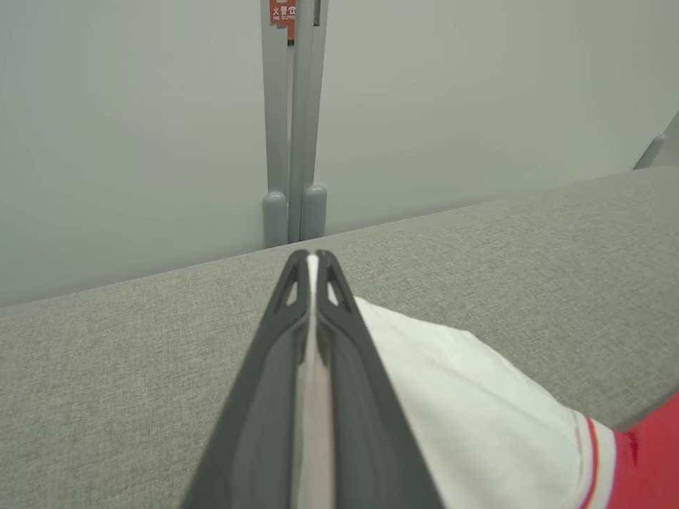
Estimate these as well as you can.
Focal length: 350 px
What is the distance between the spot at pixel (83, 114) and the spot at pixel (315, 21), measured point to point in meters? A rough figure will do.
The distance is about 0.29m.

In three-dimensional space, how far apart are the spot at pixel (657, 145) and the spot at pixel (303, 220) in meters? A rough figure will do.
I get 0.86m.

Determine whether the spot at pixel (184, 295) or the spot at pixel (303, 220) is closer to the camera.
The spot at pixel (184, 295), I think.

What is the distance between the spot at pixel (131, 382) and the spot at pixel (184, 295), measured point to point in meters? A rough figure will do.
0.07m or so.

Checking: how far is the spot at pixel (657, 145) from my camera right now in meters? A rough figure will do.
Maybe 0.84m.

